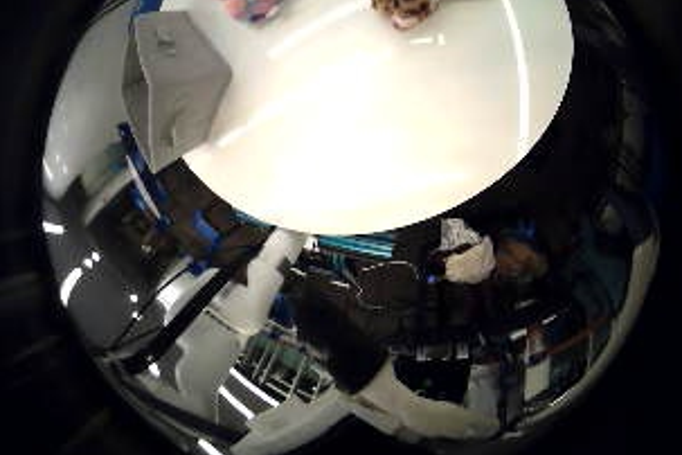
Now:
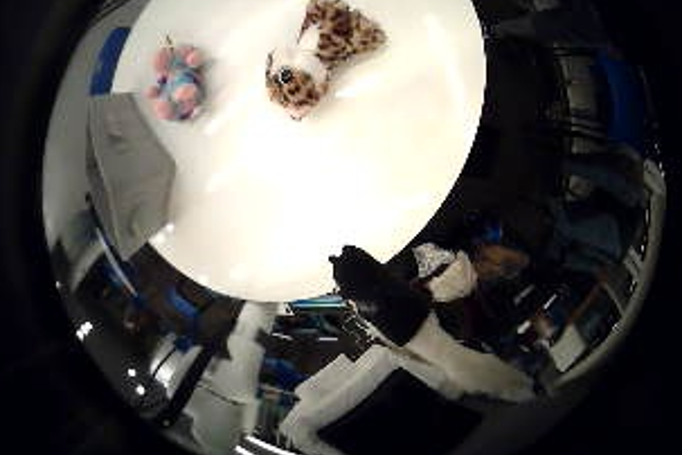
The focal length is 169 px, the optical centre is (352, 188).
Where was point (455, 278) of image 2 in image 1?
[473, 261]
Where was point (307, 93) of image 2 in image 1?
[420, 4]
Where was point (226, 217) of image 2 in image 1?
[280, 133]
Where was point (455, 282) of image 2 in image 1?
[471, 265]
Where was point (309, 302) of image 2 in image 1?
[335, 241]
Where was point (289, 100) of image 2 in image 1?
[399, 6]
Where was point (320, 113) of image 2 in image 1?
[418, 34]
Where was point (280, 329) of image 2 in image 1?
[298, 265]
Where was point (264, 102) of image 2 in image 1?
[357, 16]
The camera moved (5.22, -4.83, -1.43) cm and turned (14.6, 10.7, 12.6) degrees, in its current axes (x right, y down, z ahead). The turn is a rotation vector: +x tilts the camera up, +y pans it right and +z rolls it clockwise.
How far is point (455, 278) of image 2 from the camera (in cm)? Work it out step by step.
In image 1: (473, 261)
Lens distortion: too large to triangulate
Estimated depth ≈ 91.0 cm
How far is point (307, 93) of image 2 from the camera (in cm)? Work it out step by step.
In image 1: (420, 4)
Lens distortion: too large to triangulate
Estimated depth ≈ 15.8 cm
